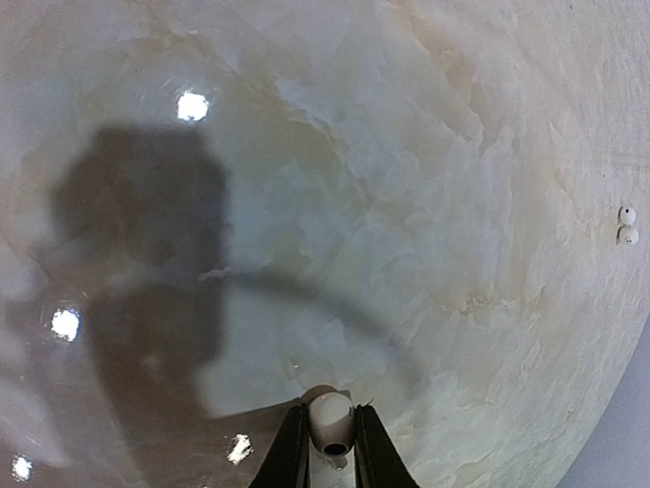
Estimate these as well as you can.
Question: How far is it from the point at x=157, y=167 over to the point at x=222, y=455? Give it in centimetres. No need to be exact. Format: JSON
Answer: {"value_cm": 8}

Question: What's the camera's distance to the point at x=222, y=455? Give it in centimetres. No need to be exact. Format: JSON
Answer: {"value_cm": 9}

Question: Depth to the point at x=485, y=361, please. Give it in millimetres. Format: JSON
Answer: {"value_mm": 132}

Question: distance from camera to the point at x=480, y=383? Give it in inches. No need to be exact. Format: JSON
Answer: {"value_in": 5}

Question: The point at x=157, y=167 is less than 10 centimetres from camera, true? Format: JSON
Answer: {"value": true}

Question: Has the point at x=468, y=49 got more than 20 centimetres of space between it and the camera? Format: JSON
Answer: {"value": false}

